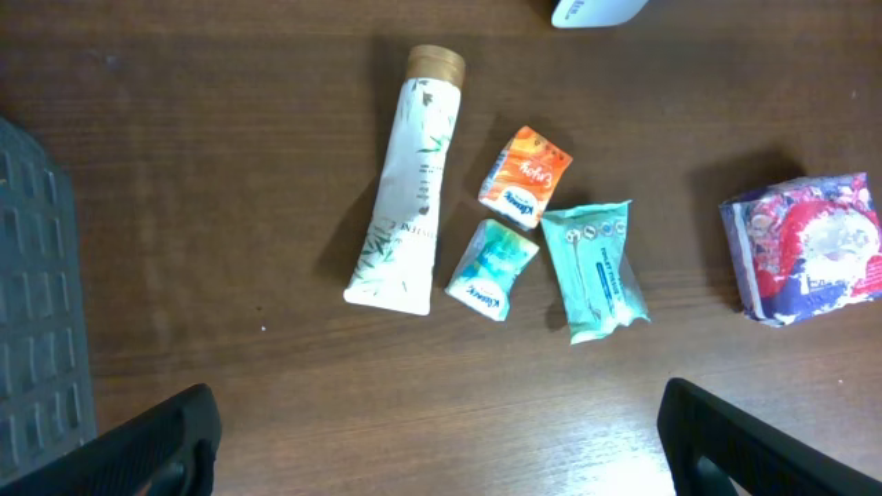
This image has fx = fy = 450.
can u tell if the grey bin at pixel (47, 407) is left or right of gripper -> Left
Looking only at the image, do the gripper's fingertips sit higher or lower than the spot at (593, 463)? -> Higher
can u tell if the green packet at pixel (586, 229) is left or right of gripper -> Right
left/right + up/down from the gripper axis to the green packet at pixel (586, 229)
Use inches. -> Right by 4.9 inches, then down by 3.2 inches
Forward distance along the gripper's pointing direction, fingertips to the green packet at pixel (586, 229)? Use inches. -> 11.1 inches
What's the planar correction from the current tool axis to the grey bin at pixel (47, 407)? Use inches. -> Left by 9.2 inches, then down by 5.0 inches
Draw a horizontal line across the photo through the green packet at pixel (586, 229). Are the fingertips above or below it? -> Below
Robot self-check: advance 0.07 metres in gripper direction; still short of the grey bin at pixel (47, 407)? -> Yes
